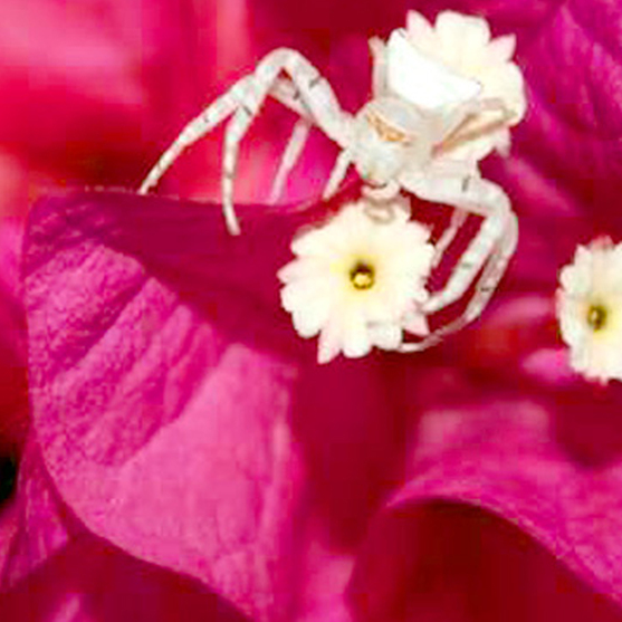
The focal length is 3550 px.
How far does the white flower seen at 460,63 lie from the point of view of this shot? Report lengths in meters. Number only. 0.186
How far does the white crab spider lie from the point of view of this shot? Report lengths in meters. Number only. 0.183
How far does the spot at pixel 312,455 lie from the point of view of this shot? Report lengths in meters. Number only. 0.194
How far does the spot at pixel 557,430 lie from the point of view of this shot? Report lengths in meters. Number only. 0.194
How far does the spot at pixel 152,334 lie from the point of view of this shot? Report lengths in meters. Number only. 0.186
How far does the spot at pixel 153,389 lie from the point of view of this shot? Report lengths in meters. Number only. 0.187
